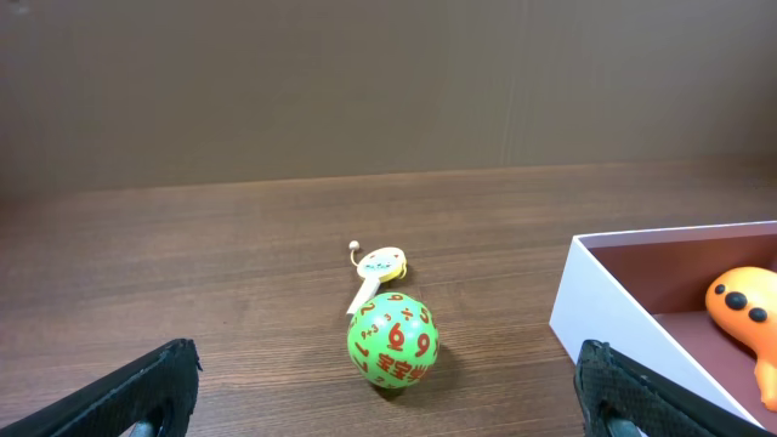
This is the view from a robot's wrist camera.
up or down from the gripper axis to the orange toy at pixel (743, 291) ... down
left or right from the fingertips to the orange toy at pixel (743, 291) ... right
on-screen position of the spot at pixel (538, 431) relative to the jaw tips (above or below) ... below
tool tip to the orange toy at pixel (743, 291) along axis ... 17.1 cm
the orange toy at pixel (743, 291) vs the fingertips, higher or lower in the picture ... higher
